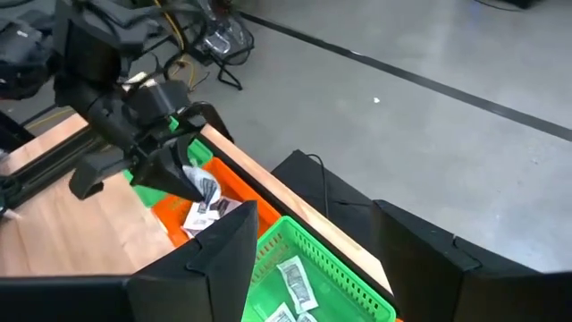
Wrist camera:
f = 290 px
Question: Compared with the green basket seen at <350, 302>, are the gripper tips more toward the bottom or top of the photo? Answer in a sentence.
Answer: The gripper tips are closer to the top edge than the green basket seen at <350, 302>.

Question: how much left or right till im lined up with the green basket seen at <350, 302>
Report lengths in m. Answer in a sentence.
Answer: The side-to-side move that centers the gripper on the green basket seen at <350, 302> is 0.053 m to the right.

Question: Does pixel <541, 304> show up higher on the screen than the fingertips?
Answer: No.

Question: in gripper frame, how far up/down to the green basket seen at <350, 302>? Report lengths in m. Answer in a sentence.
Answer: The gripper's vertical error to the green basket seen at <350, 302>, expressed in its own frame, is 0.196 m down.

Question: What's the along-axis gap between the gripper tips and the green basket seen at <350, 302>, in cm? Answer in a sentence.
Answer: Along the tool axis, the green basket seen at <350, 302> sits beyond the tool tip by 14.2 cm.

